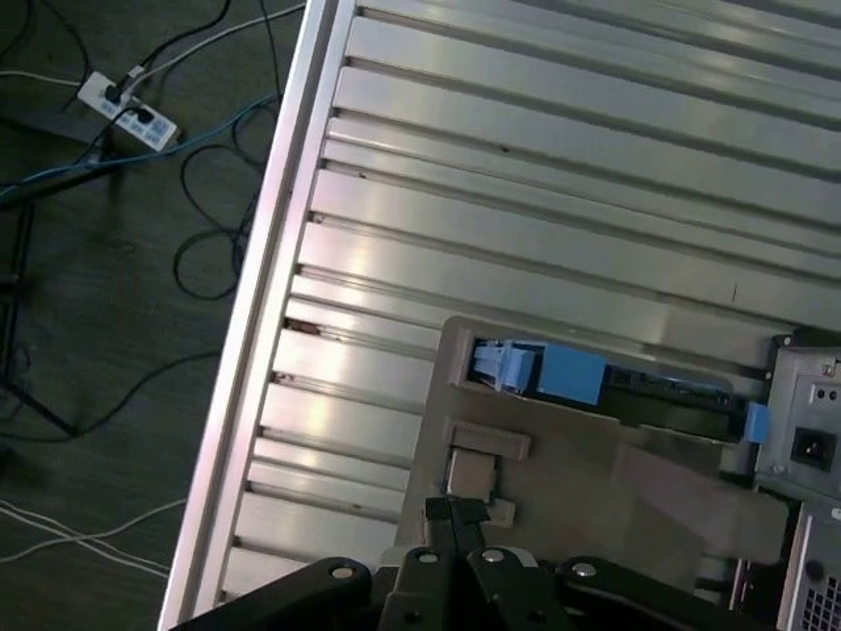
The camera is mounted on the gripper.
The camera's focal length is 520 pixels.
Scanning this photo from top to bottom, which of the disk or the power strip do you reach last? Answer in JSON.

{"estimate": "the disk"}

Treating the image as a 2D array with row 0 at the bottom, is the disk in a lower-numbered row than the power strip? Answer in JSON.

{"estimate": "yes"}

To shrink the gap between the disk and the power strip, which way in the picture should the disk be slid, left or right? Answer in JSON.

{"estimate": "left"}

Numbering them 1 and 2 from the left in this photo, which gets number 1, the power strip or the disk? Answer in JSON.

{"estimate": "the power strip"}

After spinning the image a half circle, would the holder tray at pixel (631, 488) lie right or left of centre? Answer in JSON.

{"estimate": "left"}

